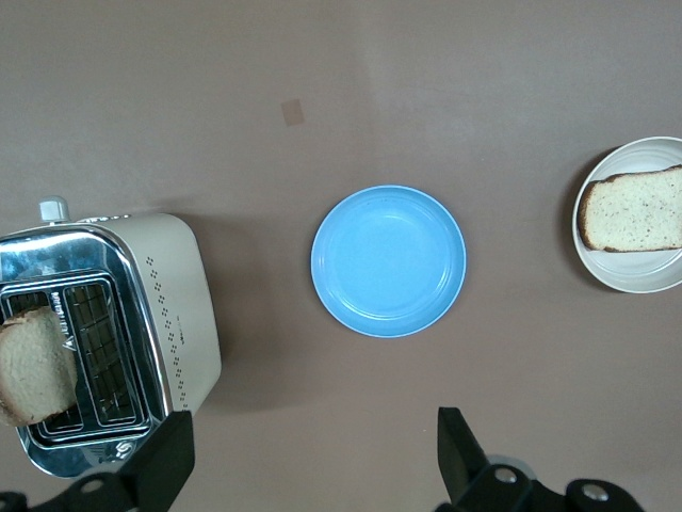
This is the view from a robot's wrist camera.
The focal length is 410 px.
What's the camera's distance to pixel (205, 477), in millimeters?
613 millimeters.
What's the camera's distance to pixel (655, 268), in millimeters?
544 millimeters.
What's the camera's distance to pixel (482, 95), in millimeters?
517 millimeters.
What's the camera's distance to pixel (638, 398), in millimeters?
587 millimeters.
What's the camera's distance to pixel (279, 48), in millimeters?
507 millimeters.
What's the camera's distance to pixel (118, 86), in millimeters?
515 millimeters.
